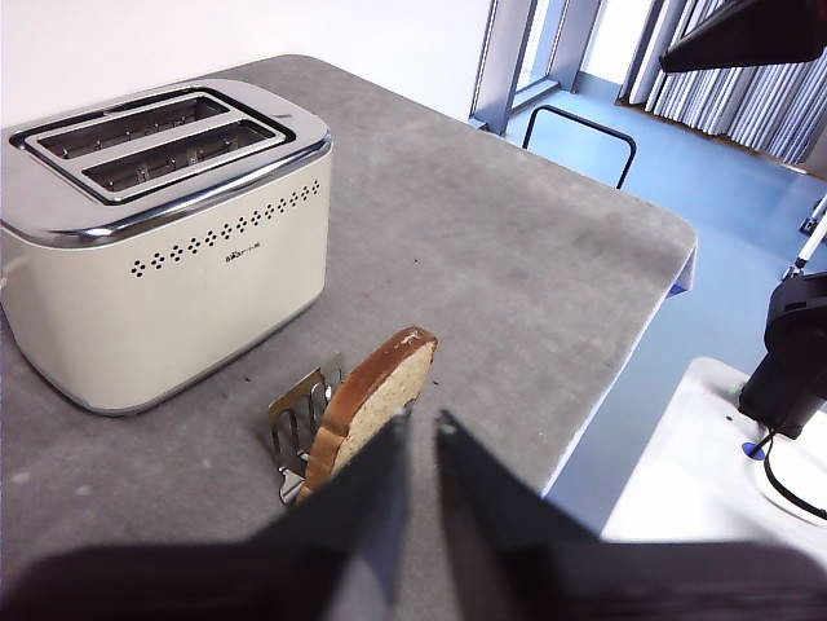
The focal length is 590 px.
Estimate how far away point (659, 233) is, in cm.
80.8
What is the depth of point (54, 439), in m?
0.44
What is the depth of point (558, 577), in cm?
5.4
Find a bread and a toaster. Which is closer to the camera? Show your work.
Bread: at (377, 395), depth ≈ 33.3 cm
Toaster: at (169, 247), depth ≈ 37.9 cm
Depths: 33.3 < 37.9
Closer to the camera: bread
